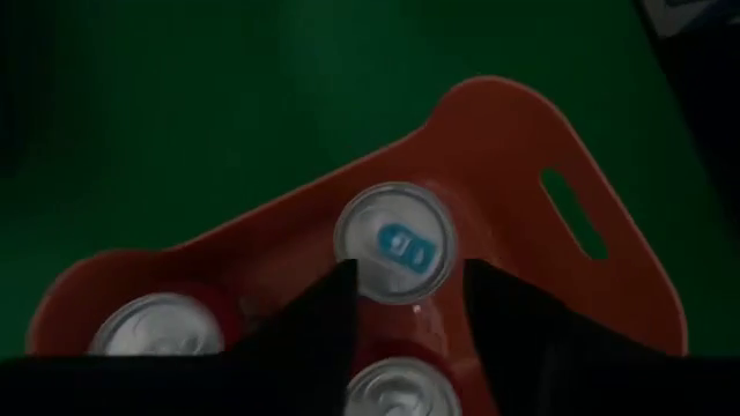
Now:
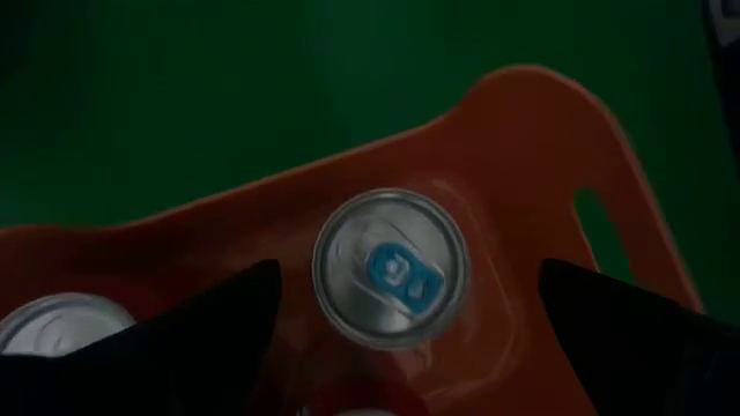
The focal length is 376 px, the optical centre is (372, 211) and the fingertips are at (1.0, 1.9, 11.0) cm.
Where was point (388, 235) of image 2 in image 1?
[389, 218]
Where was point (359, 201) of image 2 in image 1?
[363, 196]
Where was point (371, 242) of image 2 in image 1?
[377, 225]
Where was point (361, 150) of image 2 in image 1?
[362, 161]
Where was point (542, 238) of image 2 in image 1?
[522, 216]
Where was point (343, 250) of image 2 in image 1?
[357, 234]
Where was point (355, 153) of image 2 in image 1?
[358, 163]
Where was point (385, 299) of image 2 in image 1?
[395, 267]
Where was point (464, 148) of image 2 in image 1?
[445, 149]
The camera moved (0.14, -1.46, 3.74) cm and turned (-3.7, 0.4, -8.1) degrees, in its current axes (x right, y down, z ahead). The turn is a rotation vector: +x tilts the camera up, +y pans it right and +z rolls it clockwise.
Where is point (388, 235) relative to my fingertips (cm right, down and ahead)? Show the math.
In image 1: (389, 218)
Lens distortion: small
Without the rotation = (389, 218) rotated by (3.7, -0.4, 8.1) degrees = (387, 196)
Shift in y = 196 - 235 = -39 px
Pixels from centre = 196 - 211 = -15 px
Depth = (focal length × move down - pixels from centre × move ahead) / shift = (376 × (-1.46) - (-15) × 3.74) / (-39) = (-548.96 - (-56.1)) / (-39) = -492.86 / (-39) = 12.6 cm
Right of the camera = (x - centre x) × depth / focal length = (388 - 372) × 12.6 / 376 = 0.5 cm
Down from the camera = (y - centre y) × depth / focal length = (235 - 211) × 12.6 / 376 = 0.8 cm
From the fingertips = (right, down, depth) - fingertips = (0.5, 0.8, 12.6) - (1.0, 1.9, 11.0) = (-0.5, -1.1, 1.6) cm
Is that point where the fingertips would close? no
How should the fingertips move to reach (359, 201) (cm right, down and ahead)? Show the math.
In image 1: (363, 196)
Lens distortion: small
Without the rotation = (363, 196) rotated by (3.7, -0.4, 8.1) degrees = (364, 170)
Shift in y = 170 - 201 = -31 px
Pixels from centre = 170 - 211 = -41 px
Depth = (focal length × move down - pixels from centre × move ahead) / shift = (376 × (-1.46) - (-41) × 3.74) / (-31) = (-548.96 - (-153.34)) / (-31) = -395.62 / (-31) = 12.8 cm
Right of the camera = (x - centre x) × depth / focal length = (359 - 372) × 12.8 / 376 = -0.4 cm
Down from the camera = (y - centre y) × depth / focal length = (201 - 211) × 12.8 / 376 = -0.3 cm
From the fingertips = (right, down, depth) - fingertips = (-0.4, -0.3, 12.8) - (1.0, 1.9, 11.0) = (-1.4, -2.2, 1.8) cm
Is that point where the fingertips would close? no
